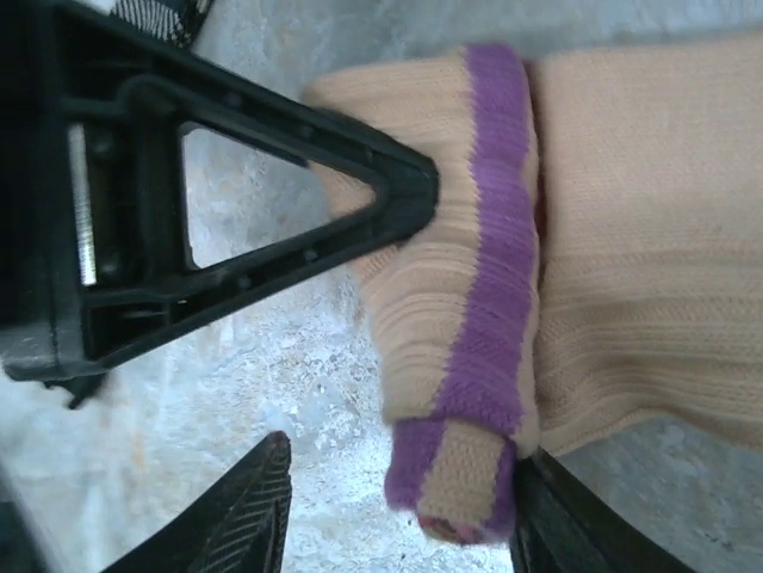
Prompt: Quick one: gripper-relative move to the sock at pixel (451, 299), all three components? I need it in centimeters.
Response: right: 1 centimetre, then up: 3 centimetres, then forward: 2 centimetres

